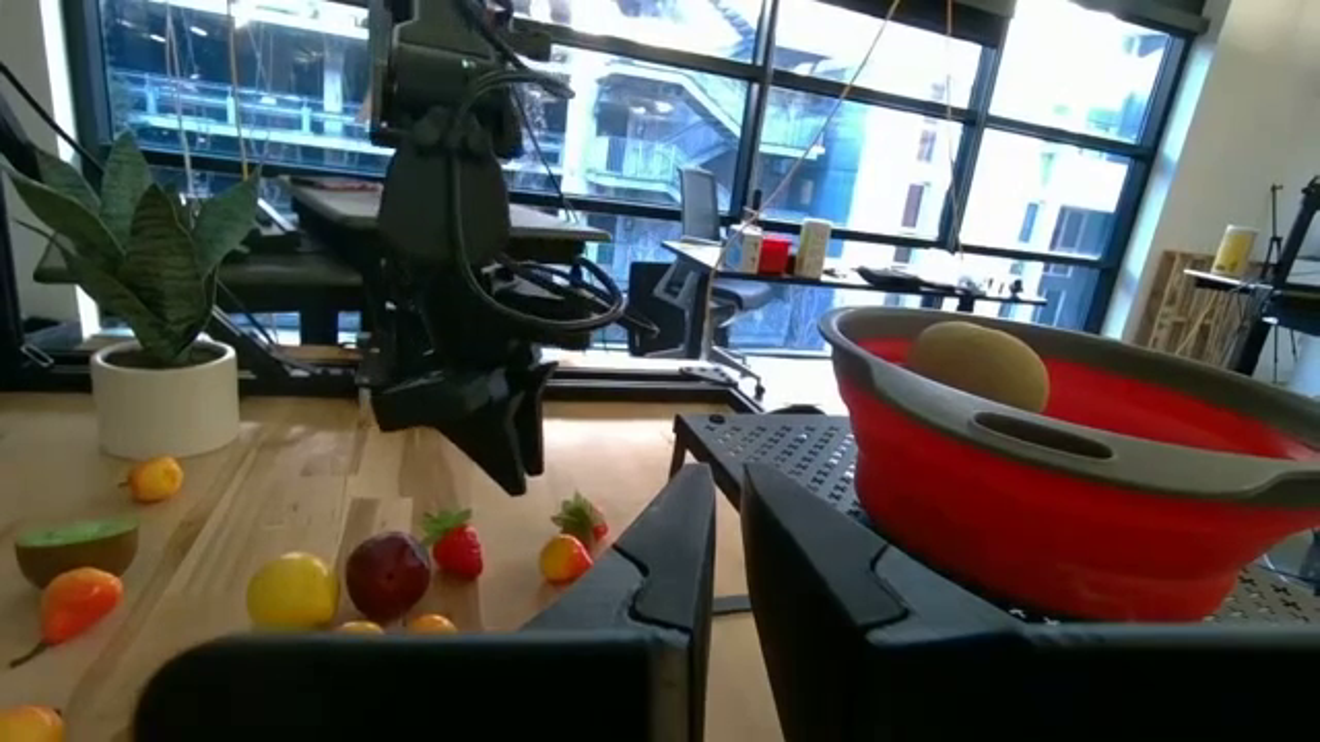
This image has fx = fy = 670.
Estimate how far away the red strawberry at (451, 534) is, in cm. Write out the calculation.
Real size: about 4.2 cm
Endpoints: (449, 511), (456, 575)
Size in the image = sqrt((456 - 449)^2 + (575 - 511)^2) = 64 px
Distance = focal length * real size / size in the image = 670 * 4.2 / 64 = 44.0 cm
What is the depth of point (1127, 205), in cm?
416.0
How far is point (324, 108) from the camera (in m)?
3.08
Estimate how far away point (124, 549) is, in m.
0.38
